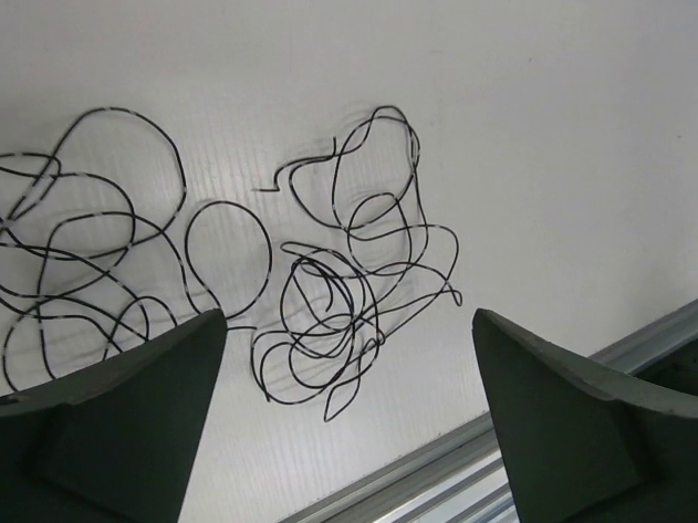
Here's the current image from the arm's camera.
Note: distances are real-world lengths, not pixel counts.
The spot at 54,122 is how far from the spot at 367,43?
around 16.3 cm
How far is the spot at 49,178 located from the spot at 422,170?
around 19.9 cm
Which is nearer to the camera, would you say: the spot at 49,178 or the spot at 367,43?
the spot at 49,178
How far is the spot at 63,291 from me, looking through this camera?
around 19.7 cm
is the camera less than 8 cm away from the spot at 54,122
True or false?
false
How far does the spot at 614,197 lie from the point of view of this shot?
around 37.4 cm
